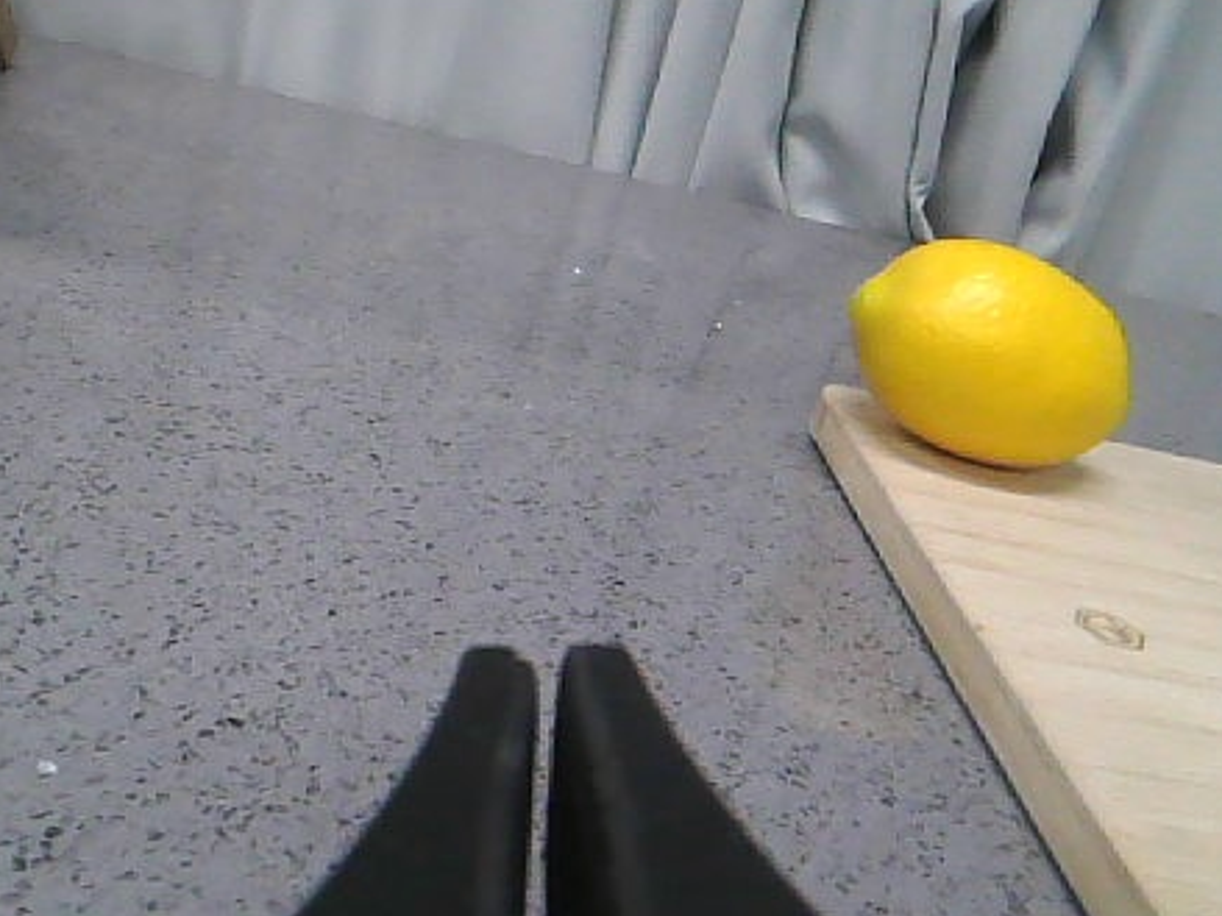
the lemon grasp width ... 7.6 centimeters
